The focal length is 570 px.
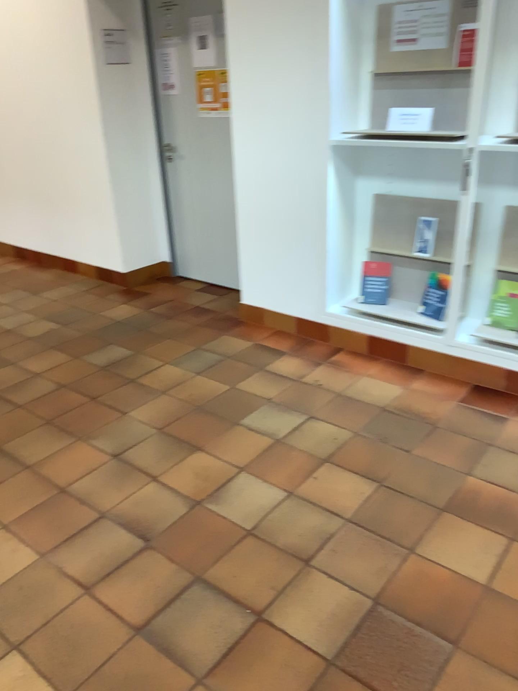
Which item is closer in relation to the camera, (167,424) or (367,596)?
(367,596)

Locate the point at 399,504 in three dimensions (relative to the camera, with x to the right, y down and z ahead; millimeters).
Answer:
(529, 624, 2146)

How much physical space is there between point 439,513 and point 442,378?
1067 millimetres

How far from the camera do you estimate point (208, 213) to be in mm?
4184

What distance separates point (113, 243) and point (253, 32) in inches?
79.7

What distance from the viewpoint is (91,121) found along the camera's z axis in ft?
13.2

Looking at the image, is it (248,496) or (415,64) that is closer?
(248,496)

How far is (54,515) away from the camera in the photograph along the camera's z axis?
7.04 feet

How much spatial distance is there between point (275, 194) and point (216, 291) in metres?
1.26

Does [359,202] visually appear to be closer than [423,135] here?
No

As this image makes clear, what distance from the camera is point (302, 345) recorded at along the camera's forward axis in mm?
3426

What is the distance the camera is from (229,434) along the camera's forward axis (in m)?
2.61

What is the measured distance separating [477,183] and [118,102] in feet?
8.82

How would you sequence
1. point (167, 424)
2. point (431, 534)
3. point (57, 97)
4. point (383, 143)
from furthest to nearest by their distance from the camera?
point (57, 97), point (383, 143), point (167, 424), point (431, 534)

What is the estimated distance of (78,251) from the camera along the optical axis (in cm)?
459

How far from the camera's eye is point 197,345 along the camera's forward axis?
11.5 feet

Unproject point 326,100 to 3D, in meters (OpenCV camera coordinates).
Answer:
(0.36, -1.26, 3.04)

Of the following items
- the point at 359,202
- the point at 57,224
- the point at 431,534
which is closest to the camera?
the point at 431,534

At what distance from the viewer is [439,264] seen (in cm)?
318

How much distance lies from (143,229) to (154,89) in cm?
104

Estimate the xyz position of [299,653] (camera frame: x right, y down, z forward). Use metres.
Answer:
(0.12, 0.88, 1.60)

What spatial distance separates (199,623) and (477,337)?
2076 mm

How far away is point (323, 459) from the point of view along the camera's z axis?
2424 mm
